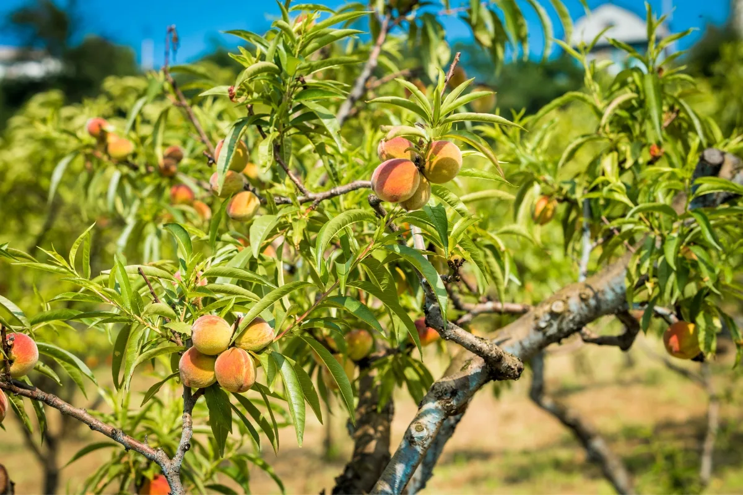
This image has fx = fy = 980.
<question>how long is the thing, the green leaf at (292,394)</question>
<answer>13 centimetres</answer>
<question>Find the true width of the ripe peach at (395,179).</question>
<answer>6 centimetres</answer>
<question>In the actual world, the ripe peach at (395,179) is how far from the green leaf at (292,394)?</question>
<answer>32 centimetres</answer>
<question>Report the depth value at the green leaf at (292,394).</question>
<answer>130 centimetres</answer>
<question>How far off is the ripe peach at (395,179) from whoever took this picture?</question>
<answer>127 centimetres</answer>
